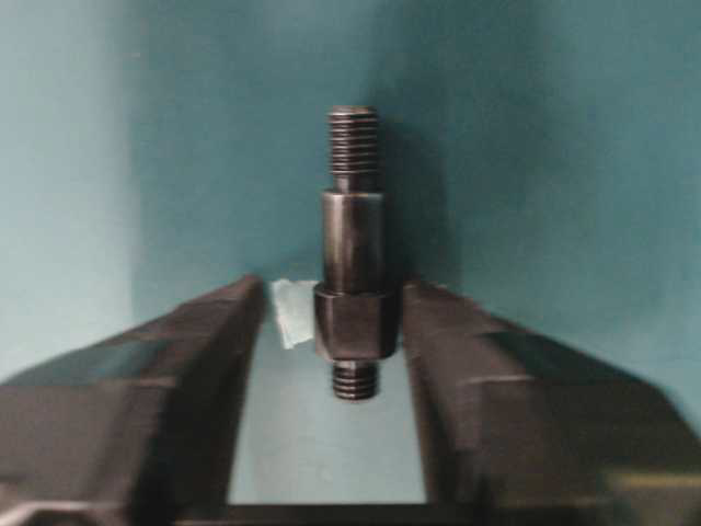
how far away is the surface at (128,227) from the camera in this shot
In cm, please. Reply in plain English. In this image, the depth of the surface at (128,227) is roughly 15.4 cm.
How far is it from the surface at (94,233) over to the surface at (128,227) in cm? Reply in plain English. The estimated distance from the surface at (128,227) to the surface at (94,233) is 0.8 cm.
distance from camera to the surface at (129,224) in cm? Reply in plain English. The surface at (129,224) lies at roughly 15.4 cm from the camera.
Work out how far the surface at (681,71) is from the camera's viewpoint. In cm, please. Reply in plain English. The surface at (681,71) is at a depth of 14.9 cm.
The surface at (681,71) from the surface at (129,224), distance in cm? Reply in plain English. The distance of the surface at (681,71) from the surface at (129,224) is about 12.1 cm.
How far do you reckon the surface at (540,238) is from the surface at (48,89) in cm? Reply in plain English. The segment joining the surface at (540,238) and the surface at (48,89) has a length of 10.9 cm.
Depth of the surface at (94,233) from the viewer in cm? Reply in plain English. The surface at (94,233) has a depth from the camera of 15.4 cm.
What's the depth of the surface at (48,89) in this frame in cm? Reply in plain English. Measured from the camera, the surface at (48,89) is 14.4 cm away.
